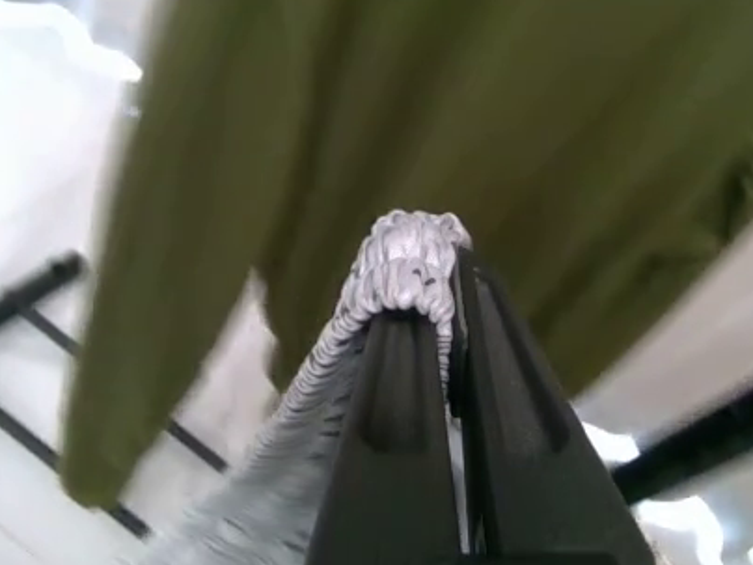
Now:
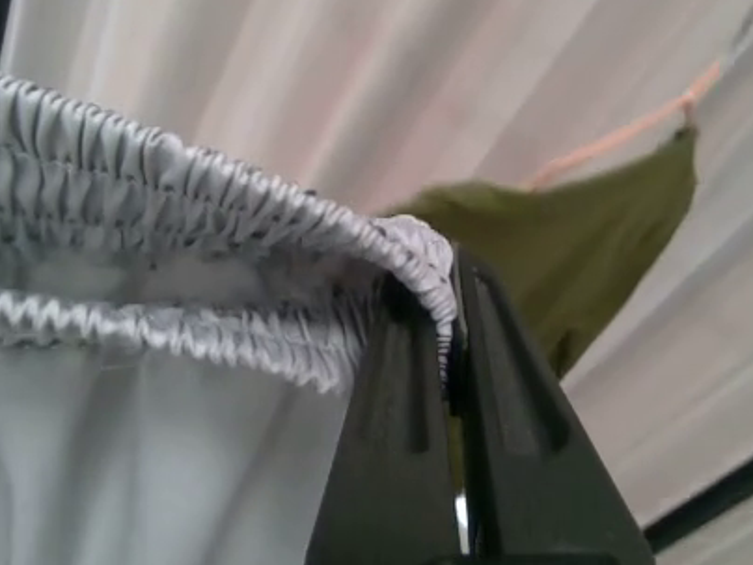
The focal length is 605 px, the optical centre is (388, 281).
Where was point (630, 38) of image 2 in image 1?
out of view
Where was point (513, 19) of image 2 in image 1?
out of view
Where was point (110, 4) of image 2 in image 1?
out of view
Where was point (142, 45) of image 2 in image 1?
out of view
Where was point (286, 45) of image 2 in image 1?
out of view
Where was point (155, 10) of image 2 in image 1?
out of view
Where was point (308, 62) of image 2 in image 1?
out of view
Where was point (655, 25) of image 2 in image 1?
out of view
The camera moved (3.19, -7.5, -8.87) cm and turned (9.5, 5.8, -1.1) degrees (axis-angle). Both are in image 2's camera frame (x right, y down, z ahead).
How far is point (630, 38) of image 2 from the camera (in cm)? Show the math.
Match in image 1: out of view, so can't triangulate
Depth by eye ≈ 87.7 cm
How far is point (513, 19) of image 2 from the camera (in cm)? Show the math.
Match in image 1: out of view, so can't triangulate
Depth by eye ≈ 92.4 cm
